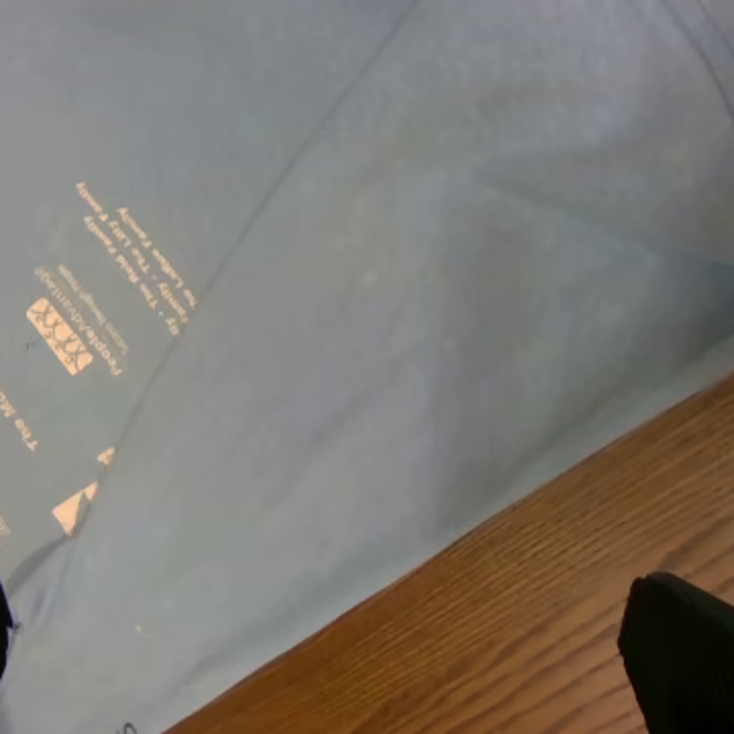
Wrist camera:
Does the T-shirt at pixel (x=213, y=278) lie on the left-hand or right-hand side of the gripper? Return JSON.
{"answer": "left"}
Is the T-shirt at pixel (x=213, y=278) beyond where the jaws end up after a 0.5 metres advance along their pointing direction? Return JSON.
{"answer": false}
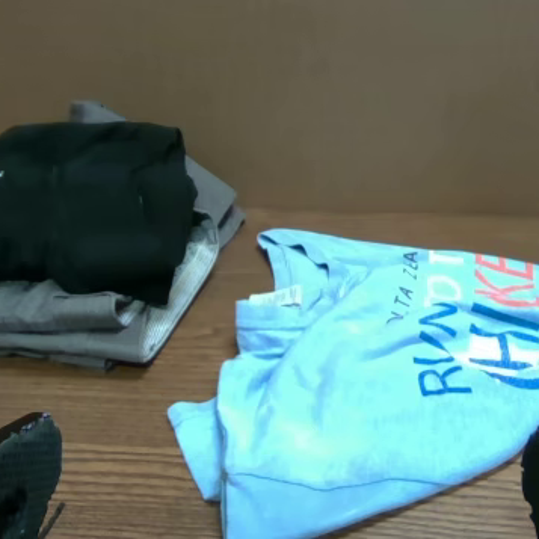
Does the dark garment at pixel (x=68, y=207) lie on the left-hand or right-hand side of the gripper? Return JSON.
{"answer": "left"}
Is the dark garment at pixel (x=68, y=207) beyond where the jaws end up after a 0.2 metres advance along their pointing direction? Return JSON.
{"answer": true}
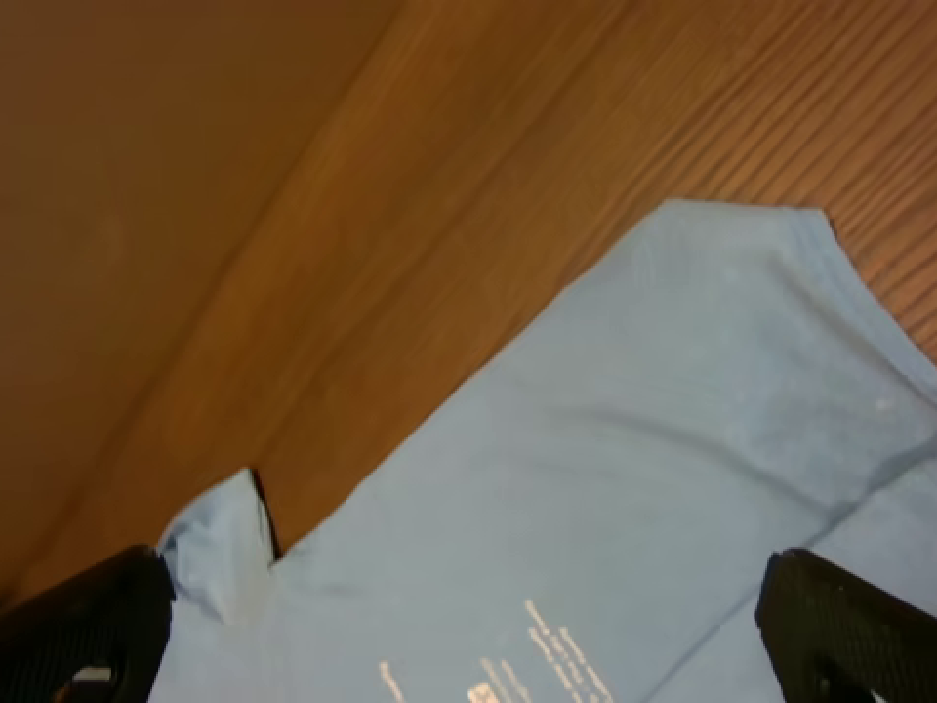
Does the cloth at pixel (x=711, y=422) lie on the left-hand or right-hand side of the gripper? Return JSON.
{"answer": "right"}
Is the cloth at pixel (x=711, y=422) beyond where the jaws end up after a 0.3 metres advance along their pointing direction? Return JSON.
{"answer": false}
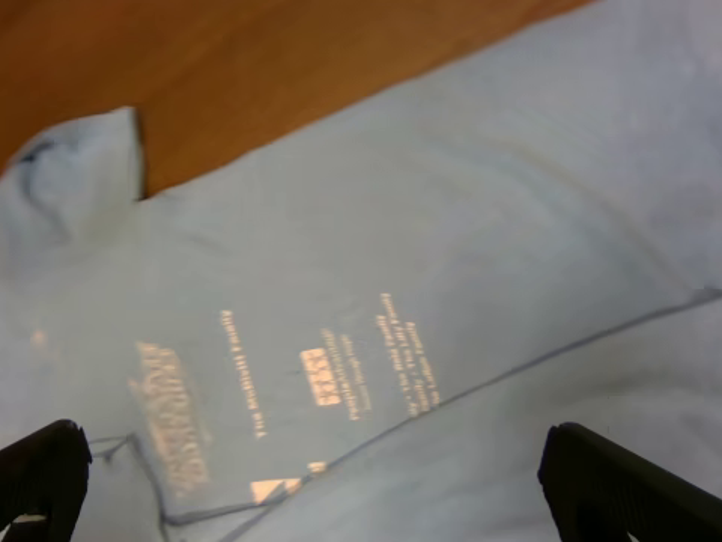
Is the T-shirt at pixel (x=316, y=330) beyond where the jaws end up after a 0.4 metres advance along their pointing direction? Return JSON.
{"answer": false}
